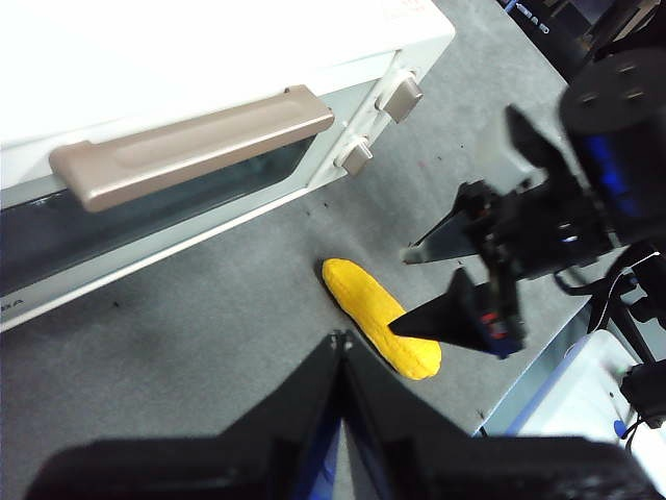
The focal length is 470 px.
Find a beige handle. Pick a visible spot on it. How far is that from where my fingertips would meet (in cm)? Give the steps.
Where the fingertips would meet: pixel (344, 364), depth ≈ 12.3 cm
Beige handle: pixel (119, 171), depth ≈ 18.6 cm
Ahead = object depth - fingertip depth = 18.6 - 12.3 = 6.3 cm
Right of the fingertips ≈ -8.8 cm
Down from the fingertips ≈ -6.1 cm
Distance = √(ahead² + right² + down²) = √(6.3² + (-8.8)² + (-6.1)²) = 12.4 cm
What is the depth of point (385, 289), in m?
0.467
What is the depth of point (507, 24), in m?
0.865
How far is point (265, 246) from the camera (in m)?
0.429
